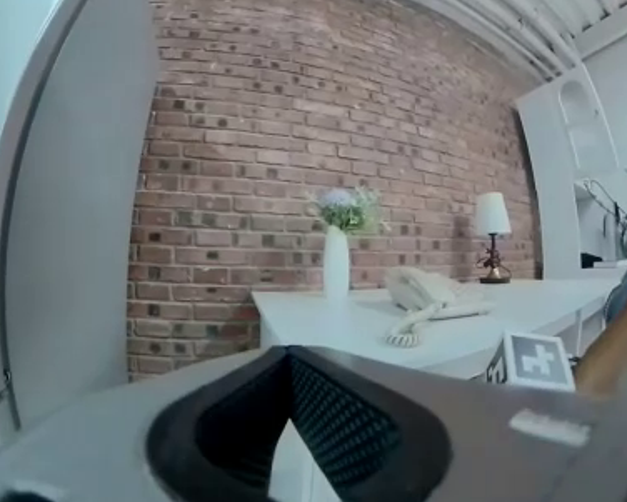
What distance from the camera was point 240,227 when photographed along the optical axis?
781 millimetres

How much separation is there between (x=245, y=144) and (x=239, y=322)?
1.969ft

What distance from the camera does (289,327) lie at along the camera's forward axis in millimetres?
393

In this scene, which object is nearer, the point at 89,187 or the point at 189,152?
the point at 89,187

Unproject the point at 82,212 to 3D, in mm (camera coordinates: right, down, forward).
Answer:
(-394, -58, 322)

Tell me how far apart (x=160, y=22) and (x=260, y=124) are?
0.65 meters

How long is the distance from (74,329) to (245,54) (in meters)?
1.05

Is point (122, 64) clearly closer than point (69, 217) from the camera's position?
No

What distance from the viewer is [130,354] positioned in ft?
2.11

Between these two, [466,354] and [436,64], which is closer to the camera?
[466,354]

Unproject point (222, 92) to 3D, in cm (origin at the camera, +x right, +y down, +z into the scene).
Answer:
(-31.6, -57.2, 76.0)

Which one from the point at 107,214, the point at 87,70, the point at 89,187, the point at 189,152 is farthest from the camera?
the point at 189,152

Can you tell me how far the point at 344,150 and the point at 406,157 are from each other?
0.30 metres

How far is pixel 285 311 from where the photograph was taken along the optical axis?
0.52 metres

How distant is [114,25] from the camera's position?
0.27 m

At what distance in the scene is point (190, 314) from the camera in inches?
28.34

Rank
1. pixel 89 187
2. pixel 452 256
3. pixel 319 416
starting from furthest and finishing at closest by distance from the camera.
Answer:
pixel 452 256 > pixel 89 187 > pixel 319 416

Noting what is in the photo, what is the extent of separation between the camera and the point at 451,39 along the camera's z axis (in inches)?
49.46

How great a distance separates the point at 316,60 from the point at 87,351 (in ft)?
4.03

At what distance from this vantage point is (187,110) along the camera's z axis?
71.7 centimetres

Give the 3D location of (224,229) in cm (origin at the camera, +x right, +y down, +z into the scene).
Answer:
(-28.2, -6.7, 76.2)

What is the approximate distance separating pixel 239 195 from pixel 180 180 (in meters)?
0.20

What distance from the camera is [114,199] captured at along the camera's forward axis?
1.498ft
